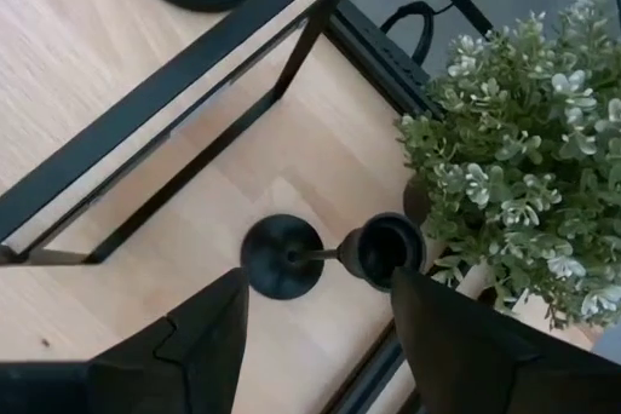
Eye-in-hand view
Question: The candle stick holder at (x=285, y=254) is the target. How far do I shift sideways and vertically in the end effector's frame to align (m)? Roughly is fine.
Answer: 0.01m to the left and 0.08m down

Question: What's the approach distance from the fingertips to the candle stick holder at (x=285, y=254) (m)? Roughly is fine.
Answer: roughly 0.18m

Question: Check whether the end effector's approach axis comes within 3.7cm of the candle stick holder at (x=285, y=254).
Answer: no

